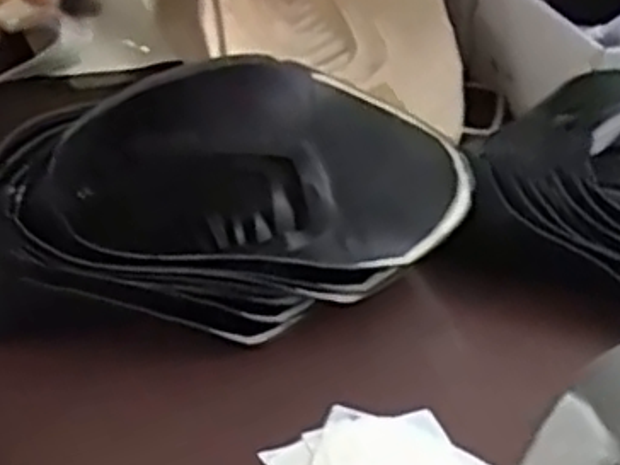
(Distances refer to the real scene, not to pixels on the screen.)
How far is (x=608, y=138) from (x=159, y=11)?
0.387 meters

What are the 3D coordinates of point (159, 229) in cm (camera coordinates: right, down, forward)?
(-10.1, -0.2, 66.5)

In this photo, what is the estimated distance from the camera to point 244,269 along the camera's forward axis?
540mm

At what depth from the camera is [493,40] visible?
81.4 centimetres

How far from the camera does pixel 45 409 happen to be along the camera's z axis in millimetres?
565

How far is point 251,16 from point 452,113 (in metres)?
0.203

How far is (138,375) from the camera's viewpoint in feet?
1.838

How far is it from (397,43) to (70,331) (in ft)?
1.085

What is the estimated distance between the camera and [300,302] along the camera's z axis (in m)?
0.567

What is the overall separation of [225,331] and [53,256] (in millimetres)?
105

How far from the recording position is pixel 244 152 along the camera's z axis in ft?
2.044

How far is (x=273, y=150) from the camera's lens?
62.9 cm

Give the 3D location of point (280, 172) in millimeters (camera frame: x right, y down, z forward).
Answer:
(-20, -37, 638)

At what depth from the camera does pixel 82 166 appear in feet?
1.973

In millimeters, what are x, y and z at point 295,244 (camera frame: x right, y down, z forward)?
(-9, 7, 586)

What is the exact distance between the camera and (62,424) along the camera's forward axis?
1.862 ft

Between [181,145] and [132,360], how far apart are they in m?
0.137

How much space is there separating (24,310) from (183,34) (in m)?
0.360
